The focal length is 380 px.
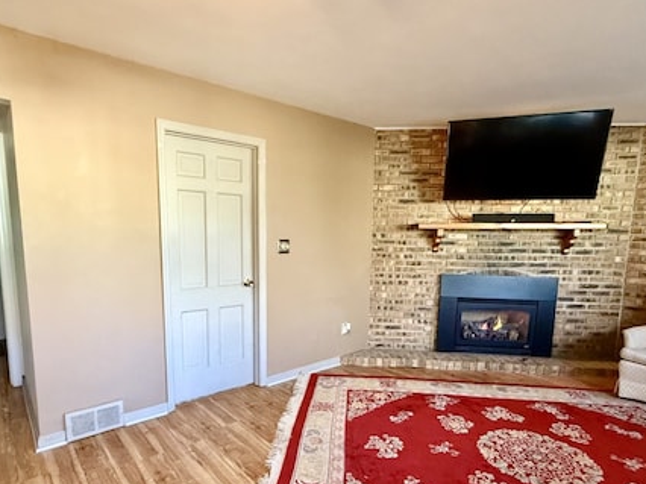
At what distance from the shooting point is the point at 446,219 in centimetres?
410

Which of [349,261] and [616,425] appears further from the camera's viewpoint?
[349,261]

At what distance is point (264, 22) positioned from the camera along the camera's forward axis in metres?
2.07

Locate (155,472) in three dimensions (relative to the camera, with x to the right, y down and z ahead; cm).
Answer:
(-95, 131, 195)

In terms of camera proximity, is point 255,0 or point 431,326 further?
point 431,326

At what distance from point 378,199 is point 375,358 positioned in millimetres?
1668

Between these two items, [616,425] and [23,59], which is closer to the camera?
[23,59]

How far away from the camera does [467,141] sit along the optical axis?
366 cm

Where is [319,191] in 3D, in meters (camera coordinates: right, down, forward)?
(-0.05, -0.43, 3.58)

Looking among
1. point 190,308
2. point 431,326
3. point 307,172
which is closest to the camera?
point 190,308

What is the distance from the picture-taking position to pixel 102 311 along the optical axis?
2.35 metres

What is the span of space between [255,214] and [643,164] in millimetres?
3730

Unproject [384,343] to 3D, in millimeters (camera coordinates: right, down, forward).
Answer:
(665, 1149, 4123)

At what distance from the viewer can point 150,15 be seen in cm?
200

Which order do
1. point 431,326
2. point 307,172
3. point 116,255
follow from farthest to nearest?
point 431,326 > point 307,172 > point 116,255

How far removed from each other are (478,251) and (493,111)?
1.34 metres

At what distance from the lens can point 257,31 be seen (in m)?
2.16

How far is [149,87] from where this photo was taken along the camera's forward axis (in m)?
2.57

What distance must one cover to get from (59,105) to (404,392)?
10.3 ft

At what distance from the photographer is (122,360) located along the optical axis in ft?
7.98

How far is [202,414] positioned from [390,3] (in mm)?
2766

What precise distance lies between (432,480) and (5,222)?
3586mm

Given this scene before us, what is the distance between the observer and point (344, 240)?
3823 millimetres
